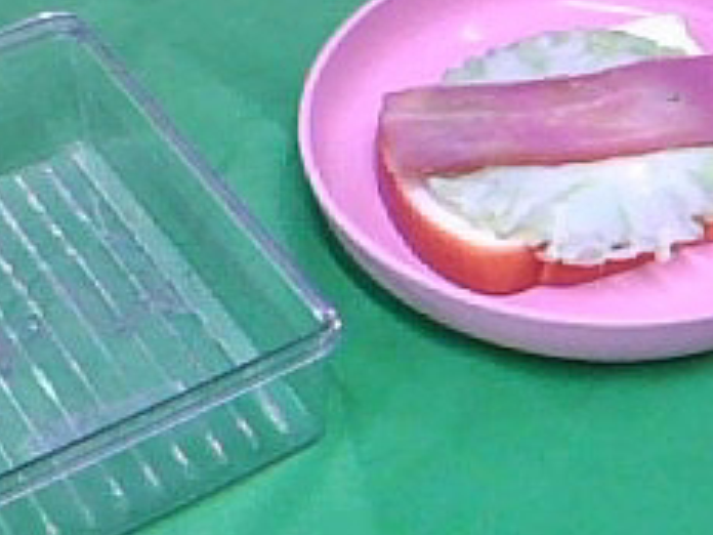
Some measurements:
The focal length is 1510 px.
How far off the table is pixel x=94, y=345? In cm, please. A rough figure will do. It's 0cm up.
